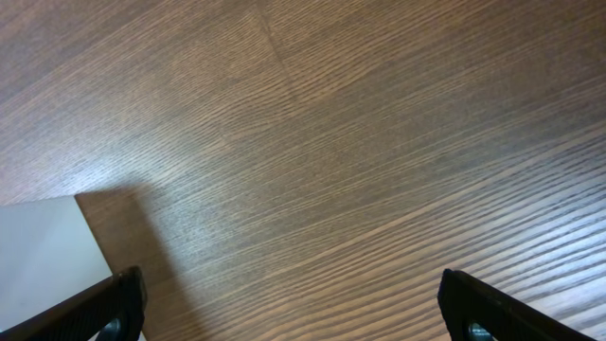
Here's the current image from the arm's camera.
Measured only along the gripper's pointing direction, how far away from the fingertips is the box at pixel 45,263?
Estimated 12.0 centimeters.

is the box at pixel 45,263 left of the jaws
yes

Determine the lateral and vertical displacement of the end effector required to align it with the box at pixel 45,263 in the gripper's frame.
The gripper should go 20.7 centimeters to the left and 10.1 centimeters down.

